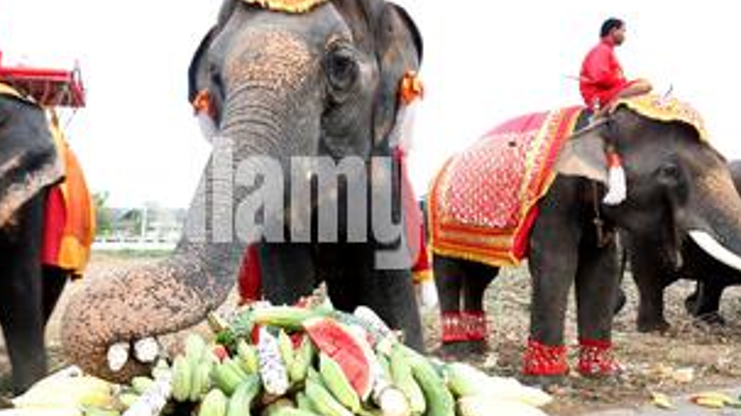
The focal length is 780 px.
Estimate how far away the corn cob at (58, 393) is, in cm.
237.5
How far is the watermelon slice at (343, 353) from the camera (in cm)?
215.0
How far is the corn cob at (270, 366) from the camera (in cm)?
203.5
